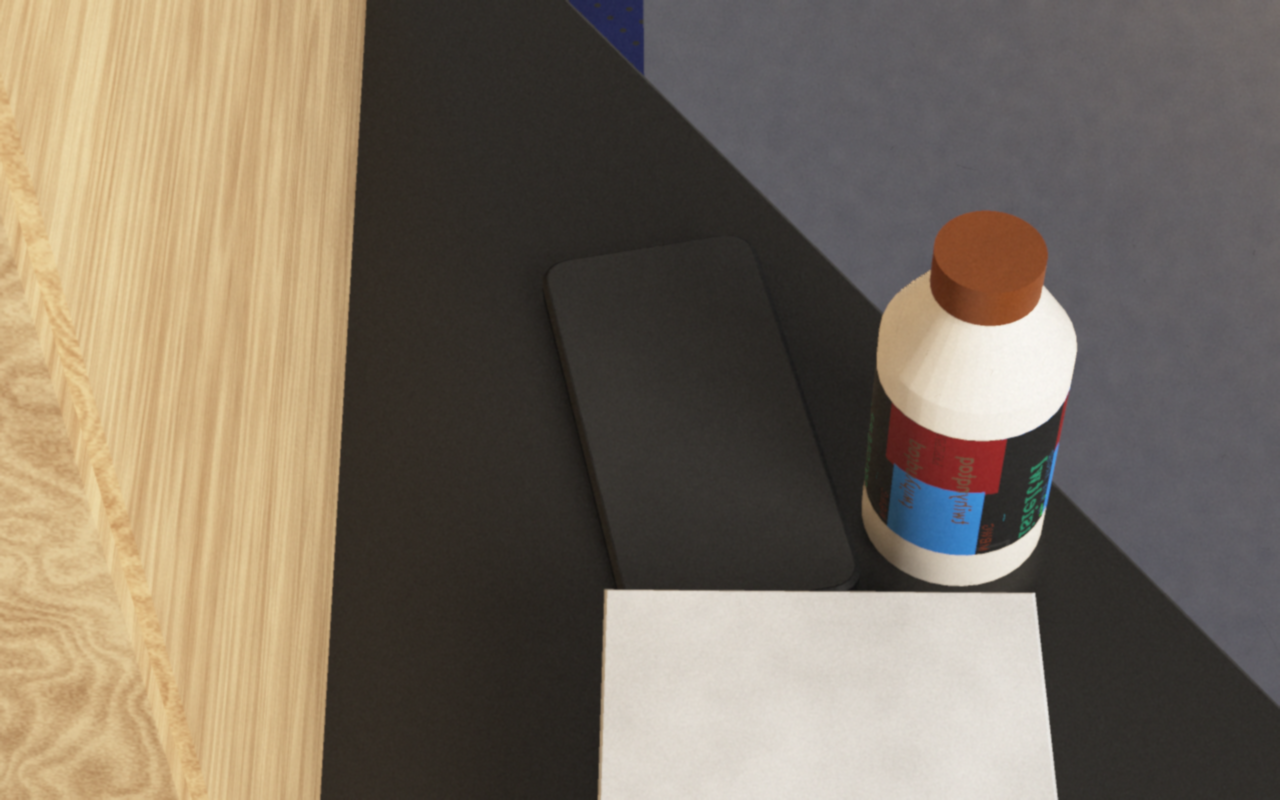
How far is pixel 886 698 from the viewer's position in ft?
2.047

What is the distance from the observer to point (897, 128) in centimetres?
127.4

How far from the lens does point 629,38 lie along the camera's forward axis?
2.028 meters

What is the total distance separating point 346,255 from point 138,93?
0.344 m

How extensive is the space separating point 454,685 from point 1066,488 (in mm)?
676

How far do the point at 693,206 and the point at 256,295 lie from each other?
261 millimetres

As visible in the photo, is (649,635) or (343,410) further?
(343,410)

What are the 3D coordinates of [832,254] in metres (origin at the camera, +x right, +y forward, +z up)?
(0.113, 1.403, 0.085)

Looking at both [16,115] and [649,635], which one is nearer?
[16,115]

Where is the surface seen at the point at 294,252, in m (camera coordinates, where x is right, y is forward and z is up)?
(-0.093, 0.640, 0.039)

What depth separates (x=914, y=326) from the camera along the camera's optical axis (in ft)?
2.113

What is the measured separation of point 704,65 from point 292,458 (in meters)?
0.851

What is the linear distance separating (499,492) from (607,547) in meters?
0.042

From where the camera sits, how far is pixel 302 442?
0.644 meters

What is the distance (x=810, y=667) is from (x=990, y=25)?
59.5 centimetres

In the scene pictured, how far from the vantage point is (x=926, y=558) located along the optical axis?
69.3cm

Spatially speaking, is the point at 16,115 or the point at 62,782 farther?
the point at 62,782

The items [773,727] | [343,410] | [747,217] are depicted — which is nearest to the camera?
[773,727]

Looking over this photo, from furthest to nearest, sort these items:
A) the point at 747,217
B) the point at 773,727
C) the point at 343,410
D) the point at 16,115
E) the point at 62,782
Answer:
1. the point at 747,217
2. the point at 343,410
3. the point at 773,727
4. the point at 62,782
5. the point at 16,115

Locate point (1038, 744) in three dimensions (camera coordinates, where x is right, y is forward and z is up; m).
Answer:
(0.102, 0.614, -0.089)

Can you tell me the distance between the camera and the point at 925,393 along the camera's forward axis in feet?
2.108

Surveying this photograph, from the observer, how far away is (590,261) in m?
0.773

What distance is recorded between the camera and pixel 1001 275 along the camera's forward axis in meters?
0.624
